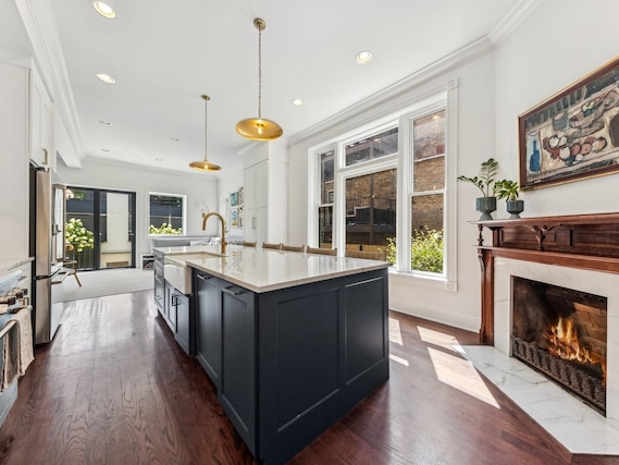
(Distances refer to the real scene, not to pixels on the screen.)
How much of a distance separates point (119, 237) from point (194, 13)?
6.70 metres

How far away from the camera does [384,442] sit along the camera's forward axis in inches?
54.2

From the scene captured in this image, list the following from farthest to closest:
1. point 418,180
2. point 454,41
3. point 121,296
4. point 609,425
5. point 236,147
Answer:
point 236,147, point 121,296, point 418,180, point 454,41, point 609,425

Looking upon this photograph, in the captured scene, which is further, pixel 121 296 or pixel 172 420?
pixel 121 296

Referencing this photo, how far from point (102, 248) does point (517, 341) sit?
858cm

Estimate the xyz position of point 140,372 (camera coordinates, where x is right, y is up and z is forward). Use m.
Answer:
(-1.33, -1.10, 2.00)

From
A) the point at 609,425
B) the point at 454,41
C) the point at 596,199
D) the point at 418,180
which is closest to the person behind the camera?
the point at 609,425

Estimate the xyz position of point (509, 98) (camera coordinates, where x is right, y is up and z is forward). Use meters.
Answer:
(1.87, 1.26, 2.45)

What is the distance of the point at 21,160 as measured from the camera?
2.09 metres

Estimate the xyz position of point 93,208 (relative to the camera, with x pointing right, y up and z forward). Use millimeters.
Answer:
(-5653, 633, 6584)

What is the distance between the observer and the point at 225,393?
1498 mm

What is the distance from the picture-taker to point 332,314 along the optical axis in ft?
4.88

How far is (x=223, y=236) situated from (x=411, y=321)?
94.4 inches

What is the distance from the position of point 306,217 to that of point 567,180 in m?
3.61

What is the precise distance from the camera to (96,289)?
462 cm

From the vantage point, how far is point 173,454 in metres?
1.28

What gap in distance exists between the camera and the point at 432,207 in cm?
328

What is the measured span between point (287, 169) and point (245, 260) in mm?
3644

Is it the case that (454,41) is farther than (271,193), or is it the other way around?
(271,193)

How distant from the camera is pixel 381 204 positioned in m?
3.89

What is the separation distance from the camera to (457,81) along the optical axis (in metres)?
2.85

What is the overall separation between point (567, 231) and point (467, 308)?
1.32 meters

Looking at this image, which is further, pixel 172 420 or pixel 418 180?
pixel 418 180
